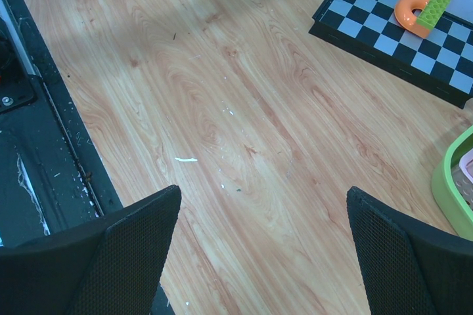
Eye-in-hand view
Prompt: Please report the distance between the fingertips and the green tray at (470, 230).
Response: roughly 35.4cm

